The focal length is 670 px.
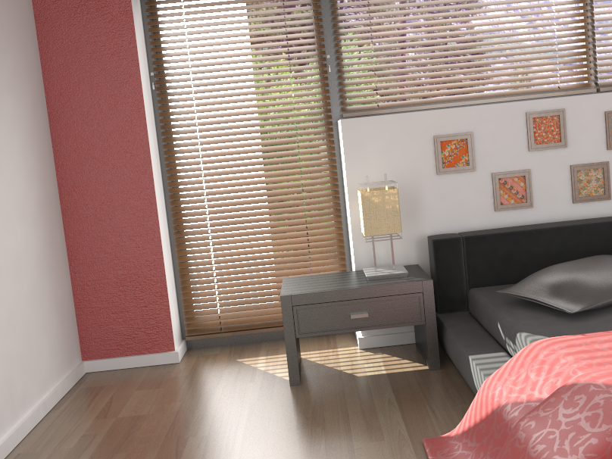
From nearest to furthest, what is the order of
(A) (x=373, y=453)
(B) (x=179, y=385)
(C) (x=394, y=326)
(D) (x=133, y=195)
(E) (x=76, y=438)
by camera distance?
(A) (x=373, y=453) < (E) (x=76, y=438) < (C) (x=394, y=326) < (B) (x=179, y=385) < (D) (x=133, y=195)

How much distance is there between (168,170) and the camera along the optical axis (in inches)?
147

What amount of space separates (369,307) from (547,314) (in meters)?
0.78

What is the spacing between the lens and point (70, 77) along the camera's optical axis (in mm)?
3470

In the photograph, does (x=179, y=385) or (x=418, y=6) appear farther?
(x=418, y=6)

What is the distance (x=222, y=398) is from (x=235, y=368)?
402 mm

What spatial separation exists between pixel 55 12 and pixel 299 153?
1.45 m

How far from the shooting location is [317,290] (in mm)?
3096

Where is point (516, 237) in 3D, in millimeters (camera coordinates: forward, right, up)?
(3290, 1041, -39)

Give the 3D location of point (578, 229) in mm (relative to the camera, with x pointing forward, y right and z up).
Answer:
(3286, 1346, 2)

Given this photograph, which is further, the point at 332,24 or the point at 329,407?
the point at 332,24

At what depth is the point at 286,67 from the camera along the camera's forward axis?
3.70 m

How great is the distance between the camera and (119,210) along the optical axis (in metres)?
3.56

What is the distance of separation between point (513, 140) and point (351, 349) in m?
1.37

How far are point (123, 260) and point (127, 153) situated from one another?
22.2 inches

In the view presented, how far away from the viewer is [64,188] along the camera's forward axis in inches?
139

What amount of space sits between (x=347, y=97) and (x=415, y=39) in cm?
49

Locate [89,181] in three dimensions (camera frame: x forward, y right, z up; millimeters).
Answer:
(3539, -1130, 252)

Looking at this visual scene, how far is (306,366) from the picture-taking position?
3.37m

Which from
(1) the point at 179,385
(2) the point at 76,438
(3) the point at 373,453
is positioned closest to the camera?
(3) the point at 373,453

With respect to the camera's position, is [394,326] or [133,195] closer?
[394,326]

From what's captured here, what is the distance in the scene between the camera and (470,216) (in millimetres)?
3465

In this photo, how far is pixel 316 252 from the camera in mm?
3765
